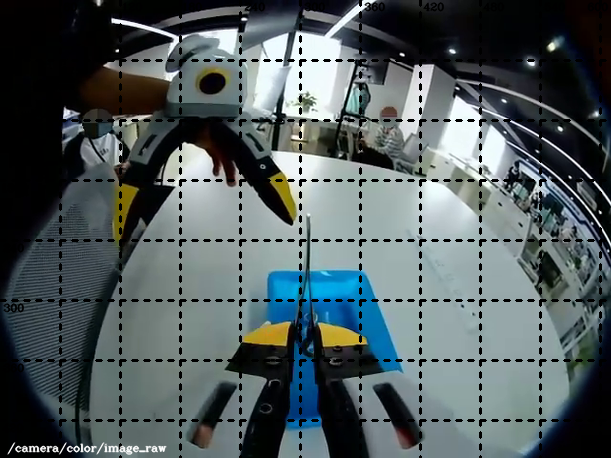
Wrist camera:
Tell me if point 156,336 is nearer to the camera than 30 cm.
Yep

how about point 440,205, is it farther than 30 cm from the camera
Yep

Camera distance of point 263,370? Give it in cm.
6.1 cm

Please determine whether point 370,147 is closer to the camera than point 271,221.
Nope

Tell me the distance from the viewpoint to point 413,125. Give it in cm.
323.9 cm

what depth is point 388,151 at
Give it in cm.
195.8 cm

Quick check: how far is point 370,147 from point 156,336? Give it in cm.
231.5 cm

